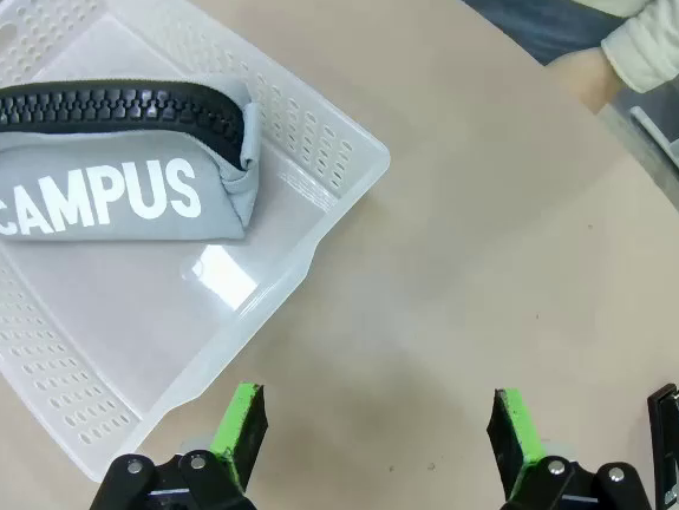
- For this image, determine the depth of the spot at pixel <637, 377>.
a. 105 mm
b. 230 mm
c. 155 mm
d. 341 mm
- b.
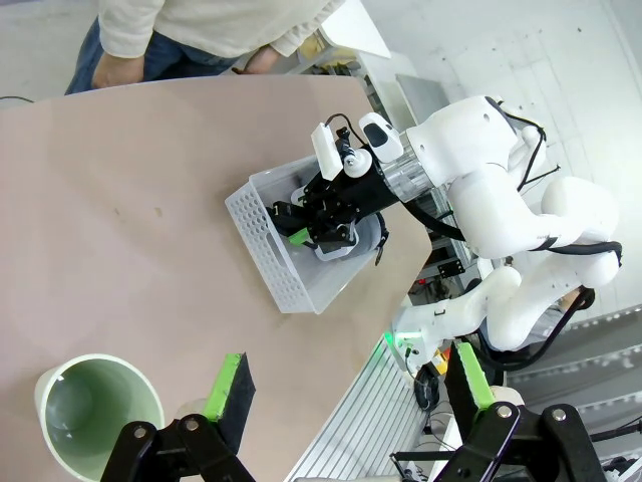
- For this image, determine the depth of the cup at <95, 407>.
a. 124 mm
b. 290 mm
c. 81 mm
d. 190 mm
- b.
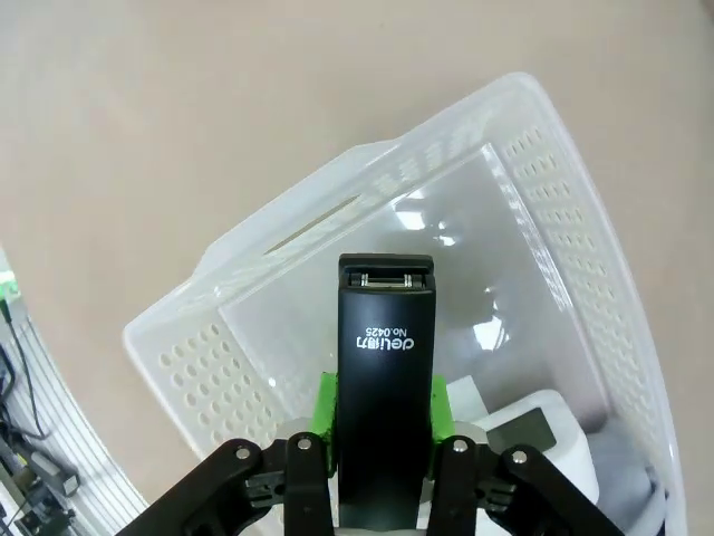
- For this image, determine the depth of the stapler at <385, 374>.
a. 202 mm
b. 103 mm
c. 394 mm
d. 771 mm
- b.
